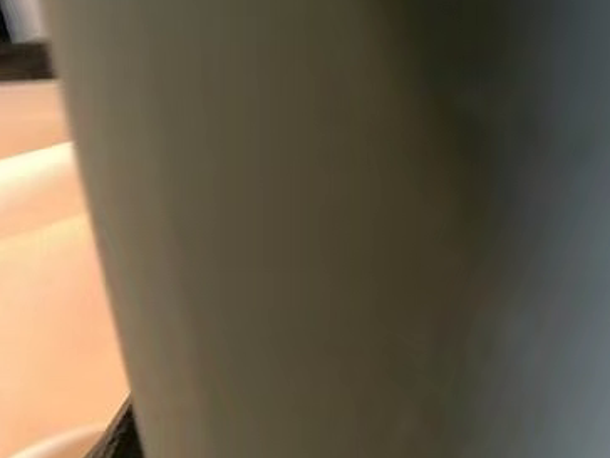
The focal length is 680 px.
How far off is the spot at (312, 275) from whoever took this picture, in cm? Answer: Approx. 5.2 cm
Work out how far the spot at (537, 287) is from the camera's viewpoint. Report lengths in cm. Answer: Approx. 4.9 cm
What distance is the spot at (398, 5) from the camera at, in cm? Answer: Approx. 4.5 cm
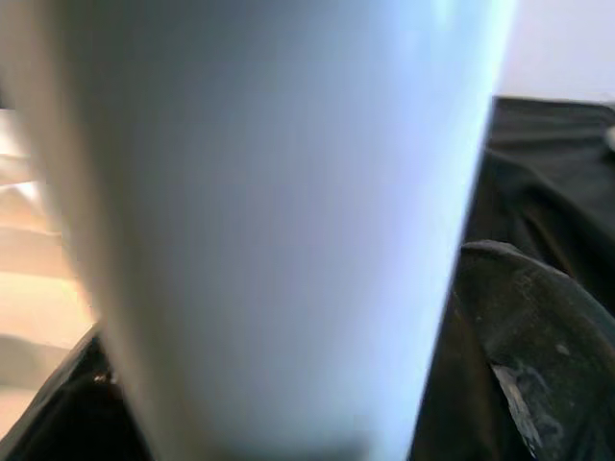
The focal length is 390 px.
How far off is the spot at (302, 288) from whoever took this picture, in cm? Answer: Approx. 5.2 cm
Work out how far the spot at (580, 294) is from the camera's viewpoint. Report lengths in cm. Answer: Approx. 6.2 cm
What distance is the spot at (237, 247) from the camera at, in cm? Answer: Approx. 4.9 cm
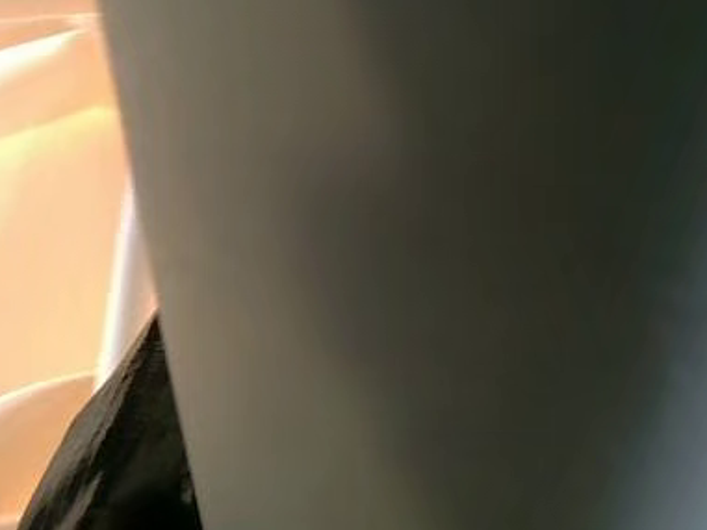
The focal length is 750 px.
How far off is the spot at (475, 193) from whoever took this picture, in cm? Answer: Approx. 4.7 cm
Work out how far the spot at (629, 36) is from the camera's viewpoint. Report lengths in cm. Answer: Approx. 4.3 cm
What distance is the spot at (570, 228) from the camera at, in cm? Answer: Approx. 4.7 cm
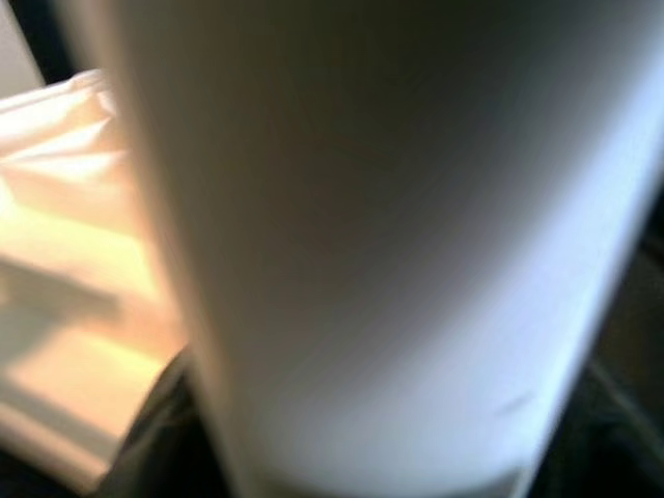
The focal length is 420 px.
How far off is the spot at (490, 32) from whoever took this picture, in cm? Answer: Approx. 4.1 cm
Work out how far the spot at (487, 128) is from the camera's viewpoint. Report lengths in cm. Answer: Approx. 4.5 cm
What distance is the spot at (199, 427) from the camera at, in cm? Answer: Approx. 6.2 cm
